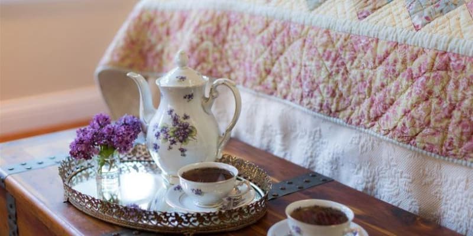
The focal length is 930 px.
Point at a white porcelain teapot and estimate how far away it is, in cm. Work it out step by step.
Pixel: (183, 118)
Opposite edges: (177, 182), (181, 51)
Span in pixels = √((181 - 177)² + (182 - 51)²) = 131 px
Actual span ≈ 20.6 cm
Depth = focal length · actual span / span in pixels = 930 · 20.6 / 131 = 146.2 cm
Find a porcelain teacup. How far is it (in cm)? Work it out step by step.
Pixel: (212, 187)
Opposite edges: (180, 183), (250, 187)
Span in pixels = √((250 - 180)² + (187 - 183)²) = 70 px
Actual span ≈ 10.5 cm
Depth = focal length · actual span / span in pixels = 930 · 10.5 / 70 = 139.5 cm
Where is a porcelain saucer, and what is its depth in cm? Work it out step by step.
Pixel: (190, 206)
Opposite edges: (165, 200), (252, 200)
Span in pixels = 252 - 165 = 87 px
Actual span ≈ 13.1 cm
Depth = focal length · actual span / span in pixels = 930 · 13.1 / 87 = 140.0 cm
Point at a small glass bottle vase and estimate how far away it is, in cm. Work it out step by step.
Pixel: (108, 177)
Opposite edges: (107, 157), (109, 202)
Span in pixels = √((109 - 107)² + (202 - 157)²) = 45 px
Actual span ≈ 7.2 cm
Depth = focal length · actual span / span in pixels = 930 · 7.2 / 45 = 148.8 cm
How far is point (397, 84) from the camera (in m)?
1.46
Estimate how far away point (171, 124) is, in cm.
145.1
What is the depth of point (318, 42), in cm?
159.1
